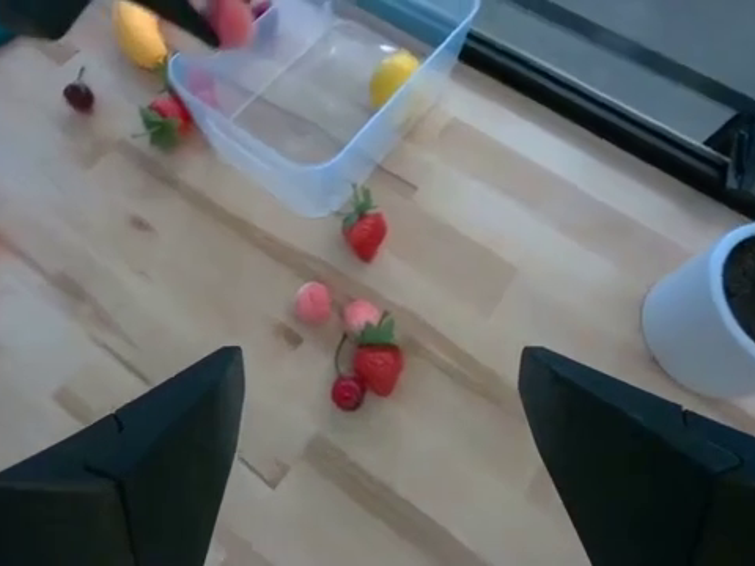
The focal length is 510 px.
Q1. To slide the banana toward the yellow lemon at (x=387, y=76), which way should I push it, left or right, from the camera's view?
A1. Right

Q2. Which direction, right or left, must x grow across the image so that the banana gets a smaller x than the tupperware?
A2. Right

